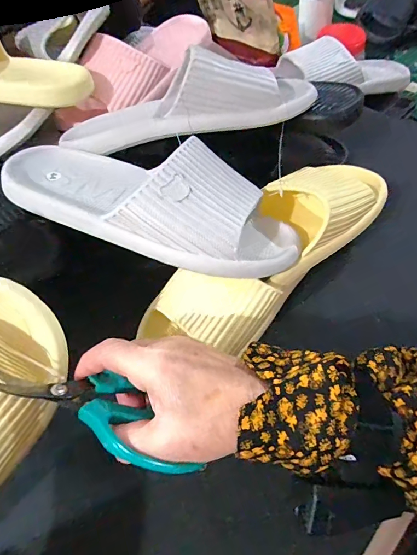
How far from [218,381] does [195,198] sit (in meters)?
0.147

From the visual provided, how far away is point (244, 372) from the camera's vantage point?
0.769ft

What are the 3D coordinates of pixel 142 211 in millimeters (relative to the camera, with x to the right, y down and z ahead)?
(-53, -52, 293)

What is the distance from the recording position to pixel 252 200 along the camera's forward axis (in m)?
0.323

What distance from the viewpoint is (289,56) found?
1.961ft

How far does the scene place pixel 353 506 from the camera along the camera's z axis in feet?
0.870

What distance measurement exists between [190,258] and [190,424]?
12.9cm

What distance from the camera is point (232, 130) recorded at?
0.382 metres

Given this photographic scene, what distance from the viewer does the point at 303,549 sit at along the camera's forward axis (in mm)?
261

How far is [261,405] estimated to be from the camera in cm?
21.4

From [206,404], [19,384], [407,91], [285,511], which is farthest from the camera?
[407,91]

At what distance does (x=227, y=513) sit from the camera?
0.915ft

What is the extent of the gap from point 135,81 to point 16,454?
16.18 inches

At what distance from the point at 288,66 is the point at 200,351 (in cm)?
54.2

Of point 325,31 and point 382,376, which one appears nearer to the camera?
point 382,376

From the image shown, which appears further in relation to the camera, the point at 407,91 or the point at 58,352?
the point at 407,91

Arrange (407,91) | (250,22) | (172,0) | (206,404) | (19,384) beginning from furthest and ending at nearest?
(172,0) → (407,91) → (250,22) → (19,384) → (206,404)

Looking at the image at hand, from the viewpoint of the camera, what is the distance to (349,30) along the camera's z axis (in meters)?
0.681

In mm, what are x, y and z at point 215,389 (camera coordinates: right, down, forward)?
(4, 65, 219)

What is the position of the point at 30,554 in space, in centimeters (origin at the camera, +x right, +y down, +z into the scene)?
(-12.9, 20.2, 28.0)

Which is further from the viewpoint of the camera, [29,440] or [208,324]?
[208,324]

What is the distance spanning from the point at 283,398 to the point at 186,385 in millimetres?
58

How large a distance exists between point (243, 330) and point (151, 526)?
16.1 cm
